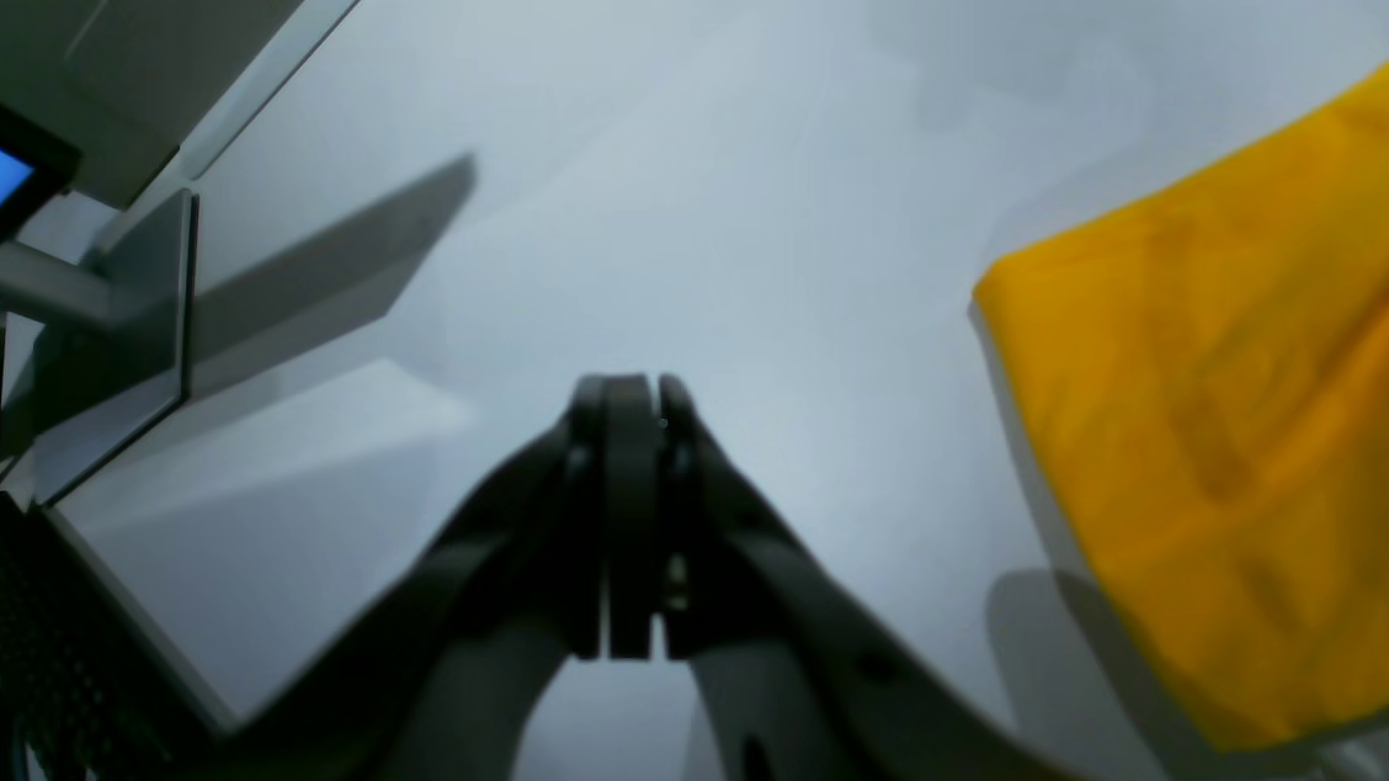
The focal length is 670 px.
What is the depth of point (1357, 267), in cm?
17.4
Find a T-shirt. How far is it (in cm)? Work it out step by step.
Position in the image: (1214, 467)
Opposite edges: (1187, 178), (1385, 709)
Span in pixels = √((1385 - 1187)² + (709 - 178)²) = 567 px
Real span ≈ 15.2 cm
Depth = focal length × real span / span in pixels = 670 × 15.2 / 567 = 18.0 cm
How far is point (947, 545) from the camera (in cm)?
22.6
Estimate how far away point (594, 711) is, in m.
0.291
